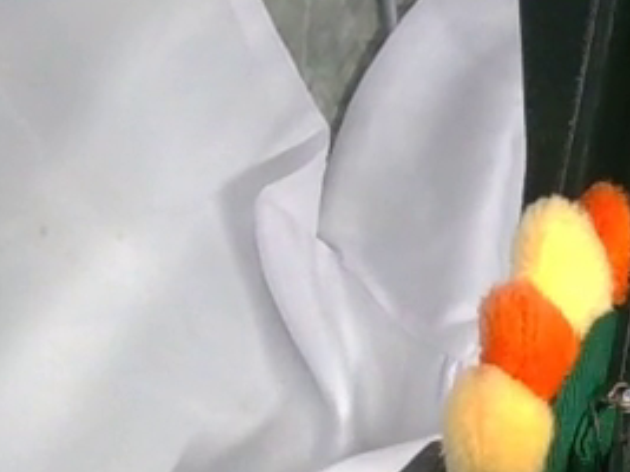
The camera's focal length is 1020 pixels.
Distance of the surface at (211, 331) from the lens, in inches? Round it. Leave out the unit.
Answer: 13
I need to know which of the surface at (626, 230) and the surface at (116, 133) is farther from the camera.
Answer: surface at (116, 133)
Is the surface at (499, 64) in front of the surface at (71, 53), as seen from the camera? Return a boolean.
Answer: False
